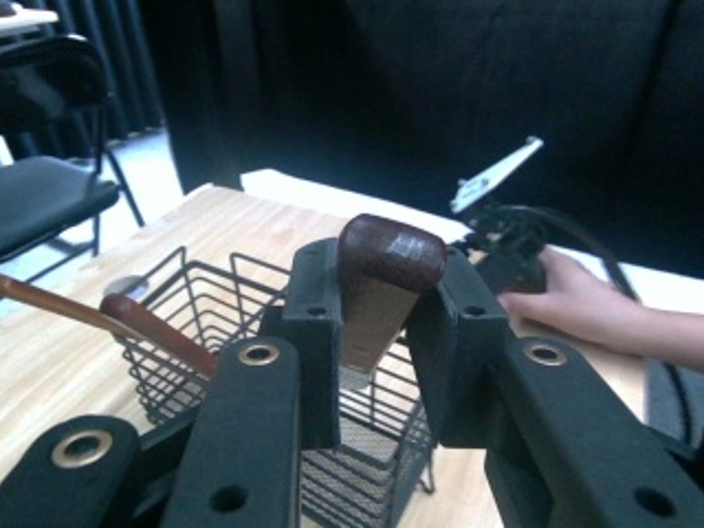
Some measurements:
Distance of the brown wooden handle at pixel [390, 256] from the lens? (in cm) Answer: 8.6
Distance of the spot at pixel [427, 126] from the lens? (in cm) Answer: 132.7
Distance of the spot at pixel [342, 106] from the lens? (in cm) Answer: 143.6
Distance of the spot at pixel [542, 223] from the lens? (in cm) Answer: 44.7
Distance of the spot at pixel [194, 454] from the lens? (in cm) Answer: 5.3
